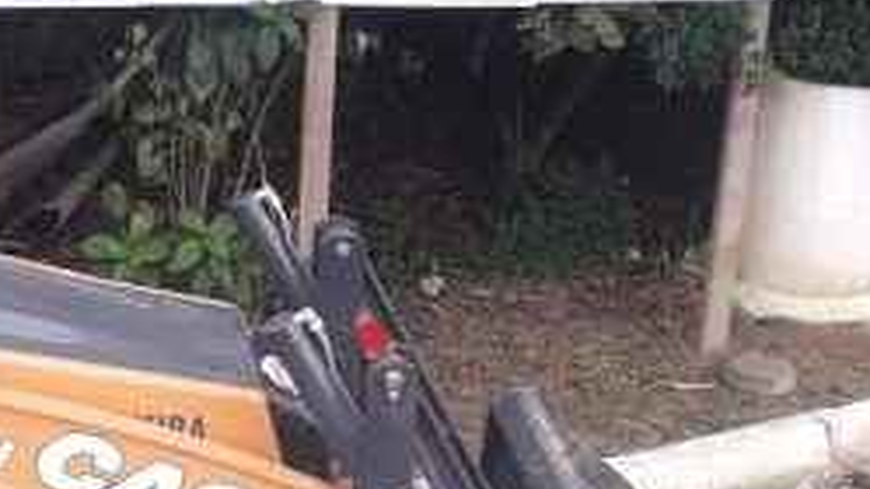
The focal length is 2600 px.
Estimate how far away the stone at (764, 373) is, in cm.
990.6
